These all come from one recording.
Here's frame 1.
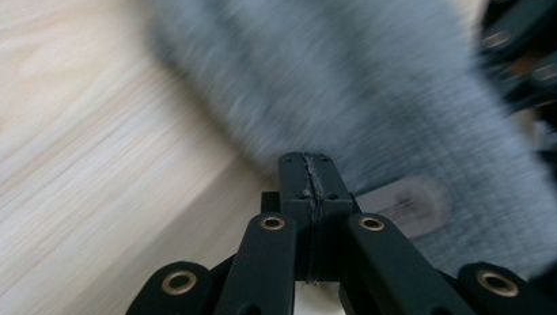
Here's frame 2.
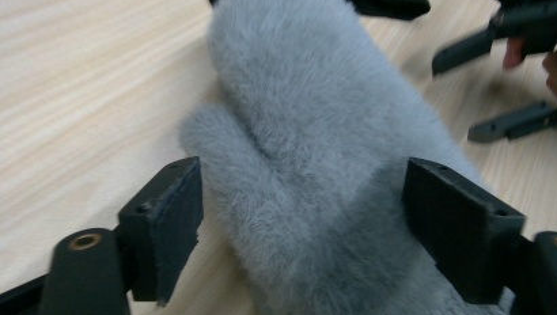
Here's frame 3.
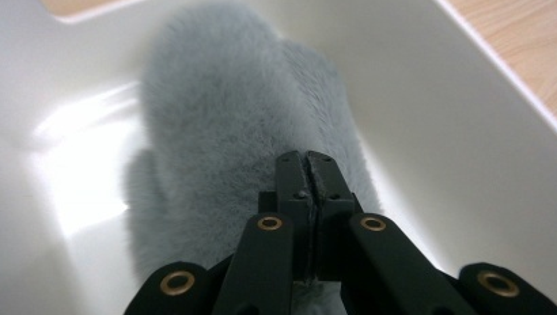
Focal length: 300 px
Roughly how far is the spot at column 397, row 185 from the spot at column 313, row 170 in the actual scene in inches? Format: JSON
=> {"result_in": 4.5}
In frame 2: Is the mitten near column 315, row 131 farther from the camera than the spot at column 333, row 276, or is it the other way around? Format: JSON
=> {"result": "mitten near column 315, row 131"}
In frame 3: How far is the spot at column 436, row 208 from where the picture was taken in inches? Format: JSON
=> {"result_in": 6.9}
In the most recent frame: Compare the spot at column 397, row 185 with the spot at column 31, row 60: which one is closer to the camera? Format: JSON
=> {"result": "spot at column 31, row 60"}
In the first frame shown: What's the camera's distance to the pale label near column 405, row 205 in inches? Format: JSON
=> {"result_in": 3.8}
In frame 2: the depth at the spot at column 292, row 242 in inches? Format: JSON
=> {"result_in": 3.9}
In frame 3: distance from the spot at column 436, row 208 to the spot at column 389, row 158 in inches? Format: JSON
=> {"result_in": 1.6}
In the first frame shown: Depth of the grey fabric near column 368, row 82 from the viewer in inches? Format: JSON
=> {"result_in": 4.5}
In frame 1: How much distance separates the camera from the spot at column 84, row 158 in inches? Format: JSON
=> {"result_in": 4.4}
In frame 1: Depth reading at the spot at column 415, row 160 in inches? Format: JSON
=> {"result_in": 4.2}
